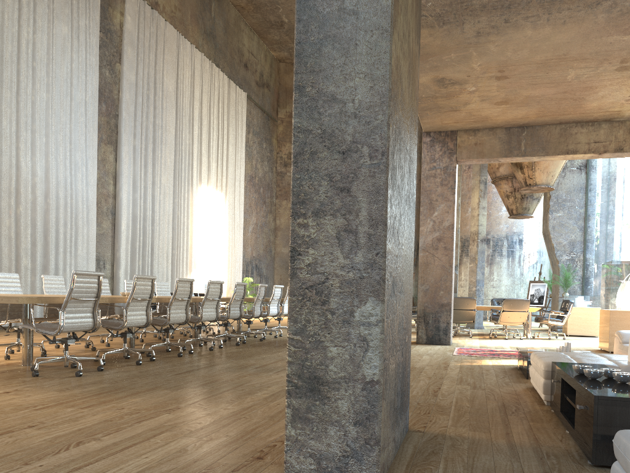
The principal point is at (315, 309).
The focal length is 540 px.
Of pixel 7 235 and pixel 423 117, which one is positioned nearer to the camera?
pixel 423 117

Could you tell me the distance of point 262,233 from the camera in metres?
23.7

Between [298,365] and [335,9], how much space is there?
5.22ft

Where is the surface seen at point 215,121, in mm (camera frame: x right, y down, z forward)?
(-3465, -6512, 18742)

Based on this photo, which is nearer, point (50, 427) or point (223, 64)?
point (50, 427)

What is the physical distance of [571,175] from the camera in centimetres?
1503

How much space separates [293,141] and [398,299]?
94 cm

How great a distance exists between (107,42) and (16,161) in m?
4.66

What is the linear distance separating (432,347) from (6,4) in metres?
10.3

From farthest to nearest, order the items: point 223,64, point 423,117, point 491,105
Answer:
point 223,64
point 423,117
point 491,105

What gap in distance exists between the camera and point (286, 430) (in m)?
2.49

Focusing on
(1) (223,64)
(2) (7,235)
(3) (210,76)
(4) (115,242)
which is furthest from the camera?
(1) (223,64)

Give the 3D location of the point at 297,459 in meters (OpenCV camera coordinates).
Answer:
(-0.08, 0.69, 2.48)

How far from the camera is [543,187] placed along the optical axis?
1336 centimetres

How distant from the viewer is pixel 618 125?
893cm

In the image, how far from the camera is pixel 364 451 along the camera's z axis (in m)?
2.39

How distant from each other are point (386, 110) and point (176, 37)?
1629cm

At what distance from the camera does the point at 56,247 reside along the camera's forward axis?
38.8 feet

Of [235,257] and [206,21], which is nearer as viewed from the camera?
[206,21]

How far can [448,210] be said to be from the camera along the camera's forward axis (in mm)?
9723

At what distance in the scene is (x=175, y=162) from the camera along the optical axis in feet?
53.8

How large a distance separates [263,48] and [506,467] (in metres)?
23.8

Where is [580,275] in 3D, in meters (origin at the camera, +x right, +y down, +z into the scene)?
(7.36, -0.94, 15.00)
